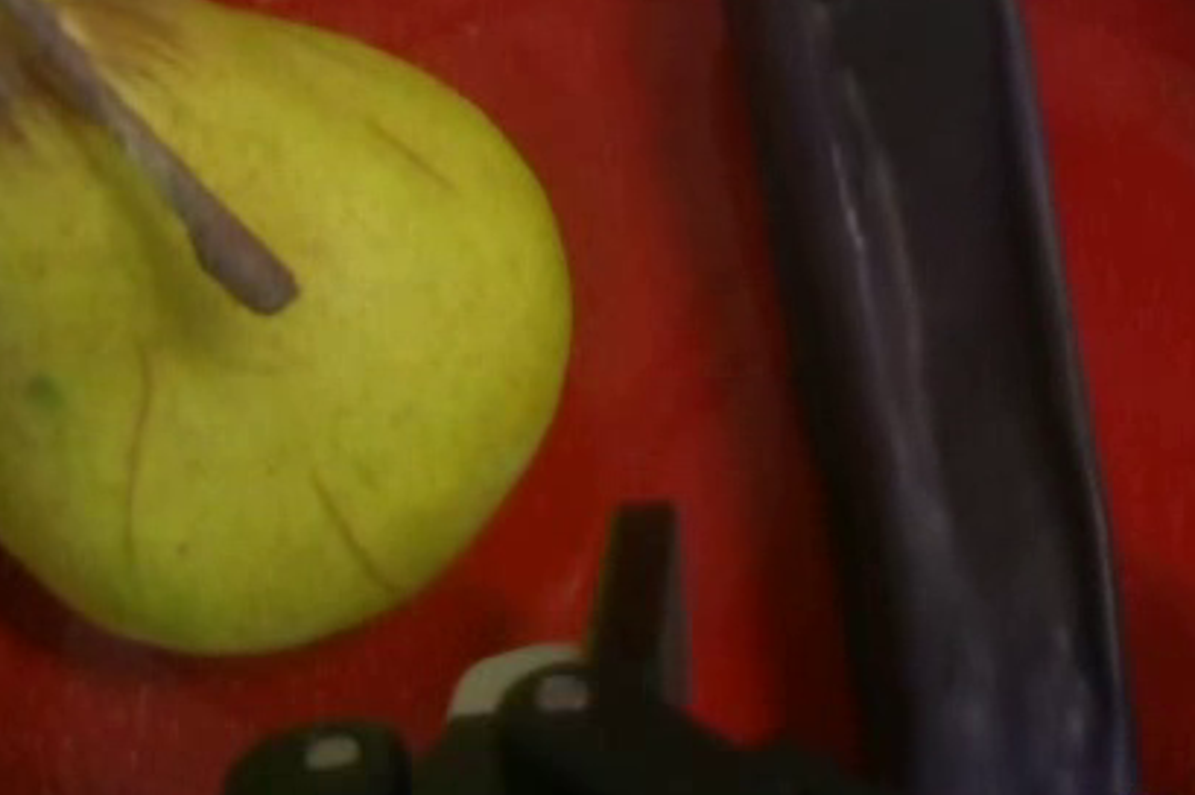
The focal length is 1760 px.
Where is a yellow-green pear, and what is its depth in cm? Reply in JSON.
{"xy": [200, 325], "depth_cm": 17.4}
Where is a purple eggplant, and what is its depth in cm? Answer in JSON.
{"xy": [933, 384], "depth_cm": 21.4}
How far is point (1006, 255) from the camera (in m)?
0.222
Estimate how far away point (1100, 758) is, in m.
0.197
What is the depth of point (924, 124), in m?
0.229
